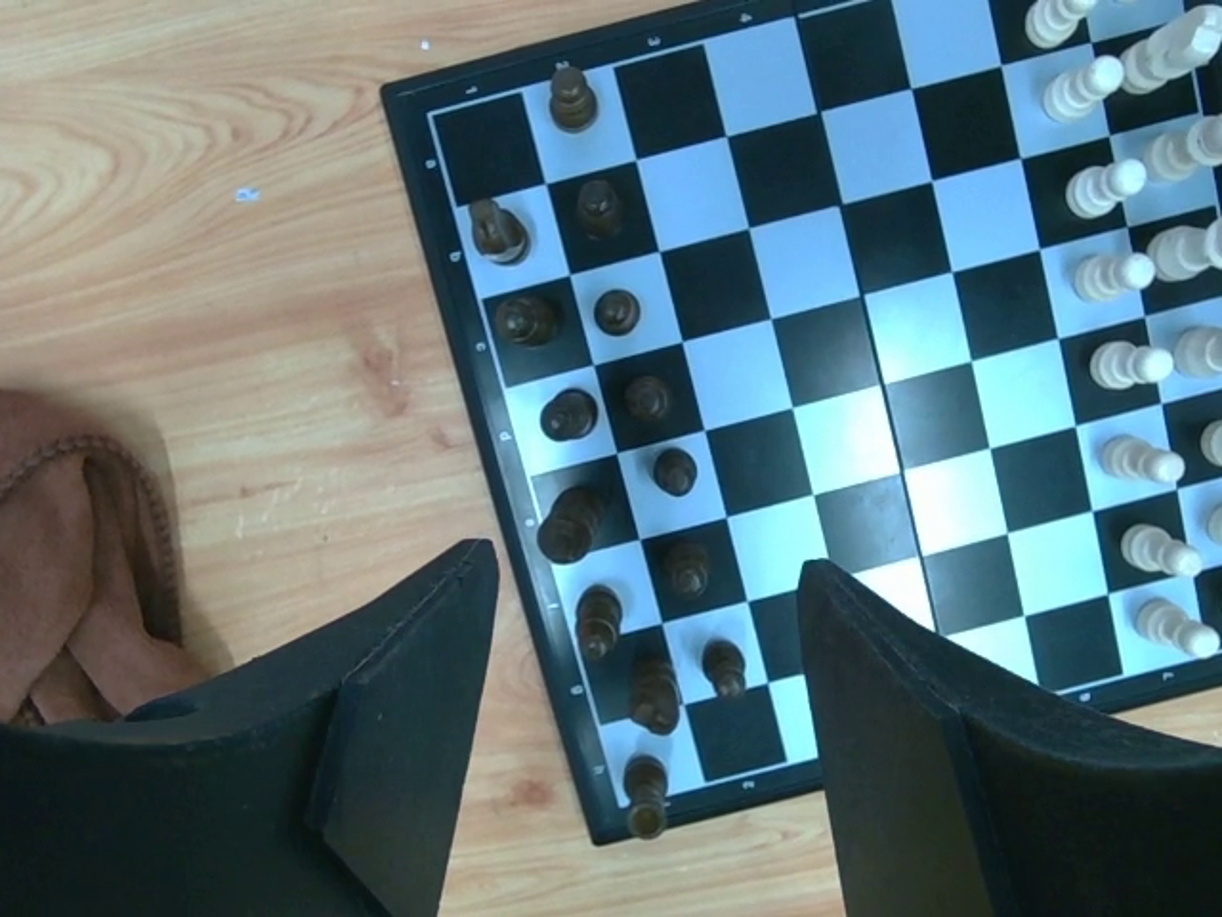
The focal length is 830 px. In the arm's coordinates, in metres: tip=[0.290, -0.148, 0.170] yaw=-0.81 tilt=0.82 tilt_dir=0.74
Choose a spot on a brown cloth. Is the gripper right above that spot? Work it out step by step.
Brown cloth: at (18, 625)
Spot straight below the gripper: (643, 495)
Offset right in the picture ≈ -0.203 m
Offset up in the picture ≈ -0.042 m
Picture right, in the arm's axes = (cos(yaw), sin(yaw)) = (cos(-0.81), sin(-0.81)) = (0.689, -0.724)
Picture up, in the arm's axes = (-sin(yaw), cos(yaw)) = (0.724, 0.689)
Move = offset right × picture right + offset up × picture up = -0.203 × (0.689, -0.724) + (-0.042) × (0.724, 0.689) = (-0.170, 0.118) m
Goal = tip + move = (0.290, -0.148) + (-0.170, 0.118) = (0.120, -0.030) m
Distance to move = √((-0.170)² + 0.118²) = 0.207 m
Lined up (within 0.02 m)? 0.207 ≥ 0.02, so no
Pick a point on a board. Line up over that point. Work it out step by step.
Board: at (827, 148)
Spot straight below the gripper: (643, 495)
Offset right in the picture ≈ 0.061 m
Offset up in the picture ≈ 0.120 m
Picture right, in the arm's axes = (cos(yaw), sin(yaw)) = (cos(-0.81), sin(-0.81)) = (0.689, -0.724)
Picture up, in the arm's axes = (-sin(yaw), cos(yaw)) = (0.724, 0.689)
Move = offset right × picture right + offset up × picture up = 0.061 × (0.689, -0.724) + 0.120 × (0.724, 0.689) = (0.129, 0.039) m
Goal = tip + move = (0.290, -0.148) + (0.129, 0.039) = (0.419, -0.109) m
Distance to move = √(0.129² + 0.039²) = 0.135 m
Lined up before the move (within 0.02 m)? 0.135 ≥ 0.02, so no
